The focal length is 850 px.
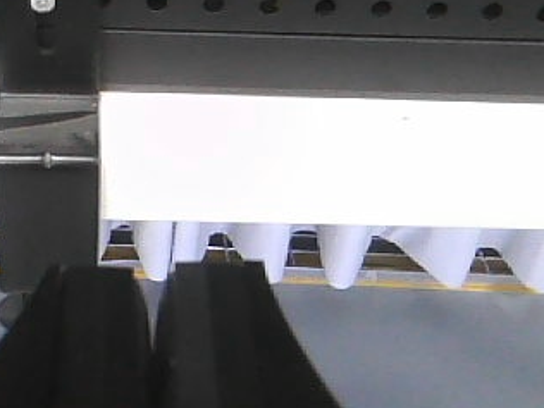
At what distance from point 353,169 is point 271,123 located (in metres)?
0.03

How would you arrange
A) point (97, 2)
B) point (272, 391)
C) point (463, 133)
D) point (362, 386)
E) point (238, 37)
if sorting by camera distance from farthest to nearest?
point (362, 386), point (463, 133), point (238, 37), point (97, 2), point (272, 391)

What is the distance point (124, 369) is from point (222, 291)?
0.02 m

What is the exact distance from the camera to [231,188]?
0.852 feet

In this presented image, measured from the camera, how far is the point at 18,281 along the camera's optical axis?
259 millimetres

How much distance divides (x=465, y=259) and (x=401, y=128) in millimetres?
1051

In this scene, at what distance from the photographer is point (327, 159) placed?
26.6 cm

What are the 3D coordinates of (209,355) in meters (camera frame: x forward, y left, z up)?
(0.091, 0.007, -0.016)

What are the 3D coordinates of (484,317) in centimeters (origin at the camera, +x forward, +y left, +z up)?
(137.1, -31.6, -16.7)

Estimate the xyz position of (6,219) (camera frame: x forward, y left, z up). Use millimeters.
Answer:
(243, 78, -5)

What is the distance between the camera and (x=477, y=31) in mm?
267

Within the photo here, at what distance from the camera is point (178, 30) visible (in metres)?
0.25

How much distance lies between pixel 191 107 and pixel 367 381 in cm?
103.4

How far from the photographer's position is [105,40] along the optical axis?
0.25 meters

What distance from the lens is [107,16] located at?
243mm

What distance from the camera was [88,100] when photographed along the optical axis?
25.3 centimetres

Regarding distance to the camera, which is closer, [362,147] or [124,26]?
[124,26]

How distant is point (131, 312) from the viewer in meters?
0.10

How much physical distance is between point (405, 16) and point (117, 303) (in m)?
0.18

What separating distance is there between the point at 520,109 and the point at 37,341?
8.93 inches

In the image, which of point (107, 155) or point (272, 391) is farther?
point (107, 155)

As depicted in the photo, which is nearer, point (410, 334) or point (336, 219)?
point (336, 219)

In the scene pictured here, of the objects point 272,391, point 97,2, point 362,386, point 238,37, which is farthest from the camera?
point 362,386
